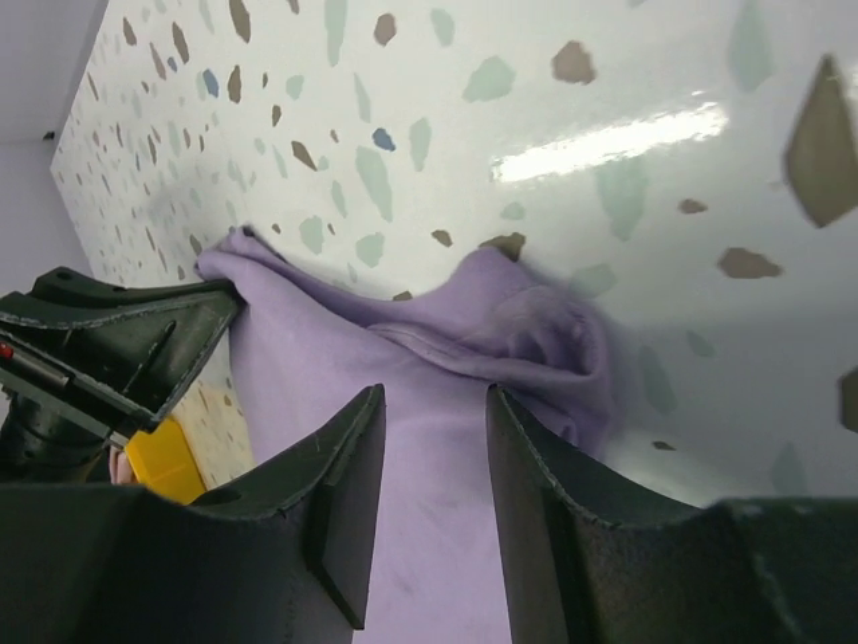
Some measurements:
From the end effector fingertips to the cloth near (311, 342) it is 9.3 centimetres.
